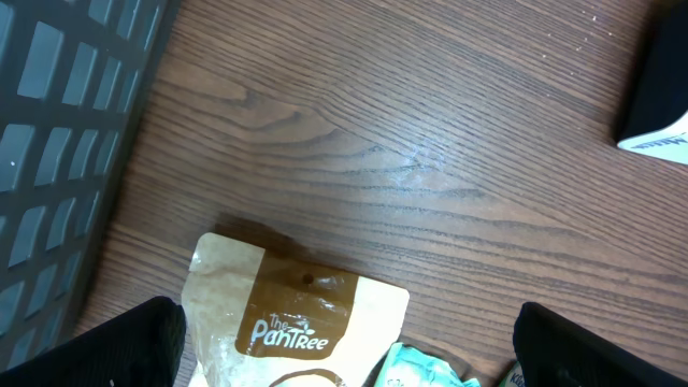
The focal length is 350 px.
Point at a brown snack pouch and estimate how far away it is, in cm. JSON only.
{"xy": [295, 321], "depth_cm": 22.7}
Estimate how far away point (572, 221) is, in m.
0.267
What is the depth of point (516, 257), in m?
0.267
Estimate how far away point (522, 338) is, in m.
0.092
